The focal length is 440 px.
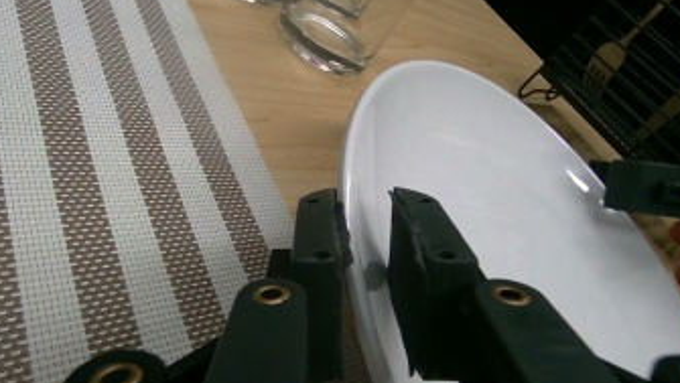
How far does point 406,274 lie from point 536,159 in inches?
7.43

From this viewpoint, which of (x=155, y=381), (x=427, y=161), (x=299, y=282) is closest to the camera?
(x=155, y=381)

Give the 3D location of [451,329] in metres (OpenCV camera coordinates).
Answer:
(0.019, 0.024, 0.076)

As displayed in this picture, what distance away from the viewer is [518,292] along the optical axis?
0.227 feet

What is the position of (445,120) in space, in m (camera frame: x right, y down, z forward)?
(0.052, -0.035, 0.222)

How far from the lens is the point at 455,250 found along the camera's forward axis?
79 millimetres

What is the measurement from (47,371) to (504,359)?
0.323ft

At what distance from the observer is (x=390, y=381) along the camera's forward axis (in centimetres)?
8.8

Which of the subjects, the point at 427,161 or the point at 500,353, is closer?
the point at 500,353

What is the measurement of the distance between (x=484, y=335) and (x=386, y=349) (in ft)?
0.109

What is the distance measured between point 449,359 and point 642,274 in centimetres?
21.7

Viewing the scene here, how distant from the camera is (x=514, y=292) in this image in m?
0.069

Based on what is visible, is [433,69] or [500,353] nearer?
[500,353]

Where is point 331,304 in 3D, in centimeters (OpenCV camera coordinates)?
(-0.1, 2.0, 7.6)

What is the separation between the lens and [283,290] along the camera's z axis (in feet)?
0.226

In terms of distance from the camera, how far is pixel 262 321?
2.43 inches

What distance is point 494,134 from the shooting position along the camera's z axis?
0.783 ft

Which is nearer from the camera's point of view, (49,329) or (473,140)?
(49,329)

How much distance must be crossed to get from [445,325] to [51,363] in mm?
89

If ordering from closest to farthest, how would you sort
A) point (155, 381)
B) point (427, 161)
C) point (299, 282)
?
point (155, 381) < point (299, 282) < point (427, 161)

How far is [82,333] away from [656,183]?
26.9cm

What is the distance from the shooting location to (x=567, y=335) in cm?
5.9

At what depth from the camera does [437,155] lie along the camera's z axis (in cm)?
21.6
